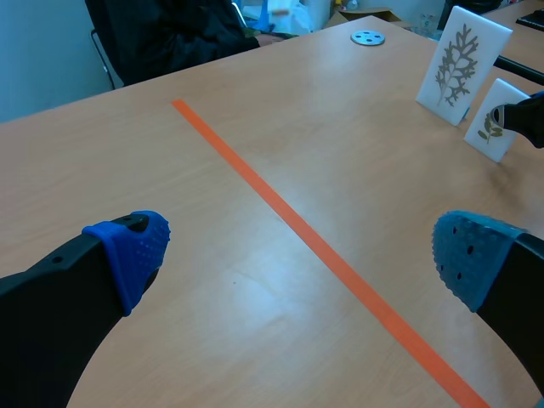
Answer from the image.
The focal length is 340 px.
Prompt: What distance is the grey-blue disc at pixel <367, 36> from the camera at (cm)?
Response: About 68.0 cm.

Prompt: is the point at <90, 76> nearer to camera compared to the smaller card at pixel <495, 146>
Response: no

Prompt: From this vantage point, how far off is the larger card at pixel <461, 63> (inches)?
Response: The larger card at pixel <461, 63> sits about 18.7 in away.

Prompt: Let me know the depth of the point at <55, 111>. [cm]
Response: Roughly 51.6 cm from the viewpoint.

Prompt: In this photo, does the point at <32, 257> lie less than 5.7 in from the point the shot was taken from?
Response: no

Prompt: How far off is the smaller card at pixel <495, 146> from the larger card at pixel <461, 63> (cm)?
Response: Somewhere around 13.2 cm.

